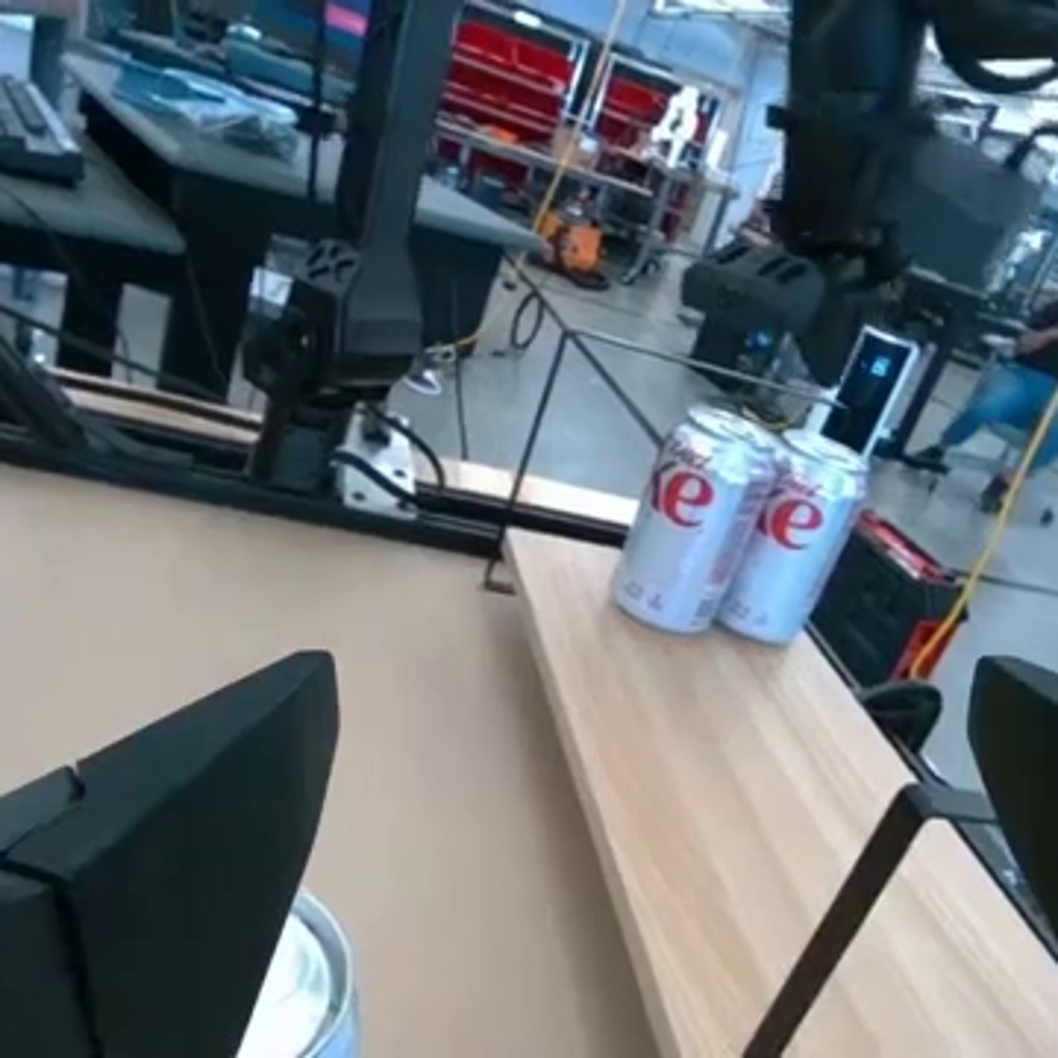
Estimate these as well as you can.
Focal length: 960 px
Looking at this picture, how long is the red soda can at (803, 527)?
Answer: 125 mm
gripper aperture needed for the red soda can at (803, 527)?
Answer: 53 mm
